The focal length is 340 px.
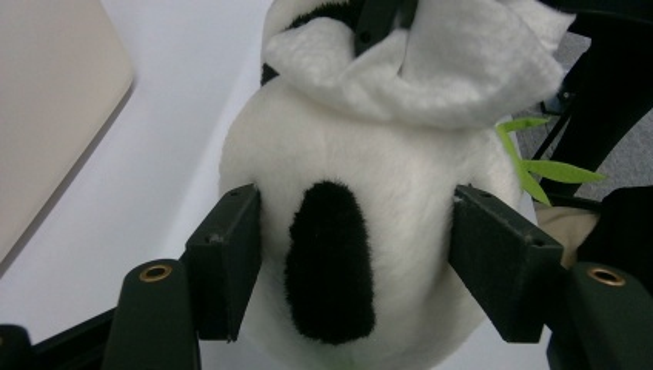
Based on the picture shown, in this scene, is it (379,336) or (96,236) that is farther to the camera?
(96,236)

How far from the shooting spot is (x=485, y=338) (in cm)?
18.8

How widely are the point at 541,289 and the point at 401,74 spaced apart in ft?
0.174

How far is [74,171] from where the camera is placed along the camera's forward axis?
0.803 ft

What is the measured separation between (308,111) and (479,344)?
0.176 m

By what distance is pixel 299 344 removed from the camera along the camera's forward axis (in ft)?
0.300

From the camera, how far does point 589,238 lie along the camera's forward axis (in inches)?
13.13

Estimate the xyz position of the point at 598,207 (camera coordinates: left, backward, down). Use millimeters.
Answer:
(-333, -407, 27)

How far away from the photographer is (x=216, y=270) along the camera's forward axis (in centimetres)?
6.4

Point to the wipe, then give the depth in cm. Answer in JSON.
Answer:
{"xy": [439, 70], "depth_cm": 7.6}

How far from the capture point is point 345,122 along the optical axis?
0.078 metres

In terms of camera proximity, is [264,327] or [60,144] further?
[60,144]

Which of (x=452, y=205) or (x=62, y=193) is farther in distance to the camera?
(x=62, y=193)

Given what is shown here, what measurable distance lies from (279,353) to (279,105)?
0.235 ft

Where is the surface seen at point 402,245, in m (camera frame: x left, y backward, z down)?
(-0.018, -0.078, 0.014)

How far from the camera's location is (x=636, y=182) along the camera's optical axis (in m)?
1.027

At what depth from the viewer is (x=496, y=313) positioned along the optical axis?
71 mm

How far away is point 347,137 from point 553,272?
0.162ft
